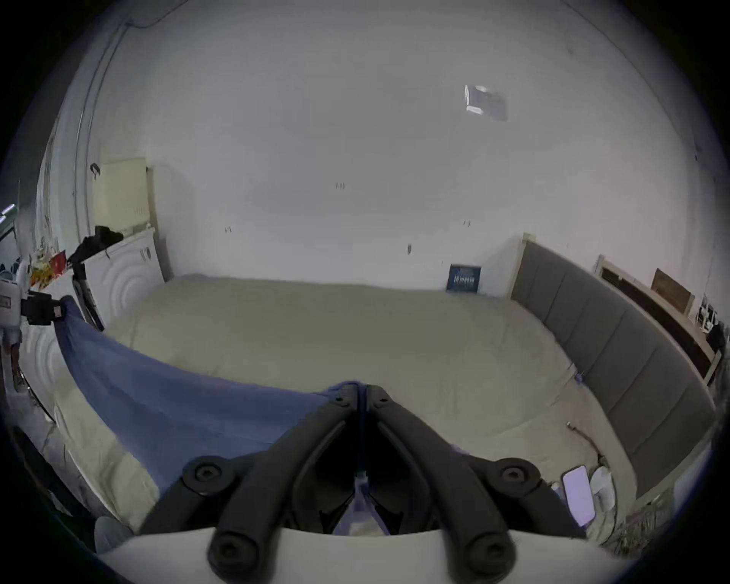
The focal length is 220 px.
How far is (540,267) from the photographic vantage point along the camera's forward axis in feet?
2.442

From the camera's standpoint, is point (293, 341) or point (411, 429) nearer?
point (411, 429)

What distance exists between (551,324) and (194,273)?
6.407ft

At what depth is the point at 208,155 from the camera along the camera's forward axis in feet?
2.720

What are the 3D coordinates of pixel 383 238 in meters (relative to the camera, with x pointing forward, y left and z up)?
(1.002, -0.085, 0.258)

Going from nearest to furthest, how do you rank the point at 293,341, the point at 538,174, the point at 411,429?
the point at 411,429, the point at 293,341, the point at 538,174

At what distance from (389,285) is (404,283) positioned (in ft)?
0.254

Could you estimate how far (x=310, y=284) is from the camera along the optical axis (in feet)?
3.479

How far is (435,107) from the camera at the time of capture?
27.78 inches

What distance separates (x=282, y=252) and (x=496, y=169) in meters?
1.156

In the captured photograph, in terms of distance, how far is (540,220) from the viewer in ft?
2.852

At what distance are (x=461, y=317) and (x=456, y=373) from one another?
337 mm

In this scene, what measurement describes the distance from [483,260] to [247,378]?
1130mm

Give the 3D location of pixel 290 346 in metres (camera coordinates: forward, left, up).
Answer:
(0.628, 0.230, -0.167)

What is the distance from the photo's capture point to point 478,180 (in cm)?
83.7

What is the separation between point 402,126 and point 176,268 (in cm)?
165.1

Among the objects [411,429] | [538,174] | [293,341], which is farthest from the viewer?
[538,174]

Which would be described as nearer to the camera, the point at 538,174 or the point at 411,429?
the point at 411,429

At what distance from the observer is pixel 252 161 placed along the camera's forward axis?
0.858m

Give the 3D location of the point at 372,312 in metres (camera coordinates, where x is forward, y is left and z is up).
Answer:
(0.844, -0.027, -0.079)

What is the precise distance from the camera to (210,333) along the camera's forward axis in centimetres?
63.7

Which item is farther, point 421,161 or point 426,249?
point 426,249

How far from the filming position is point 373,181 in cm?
89.0
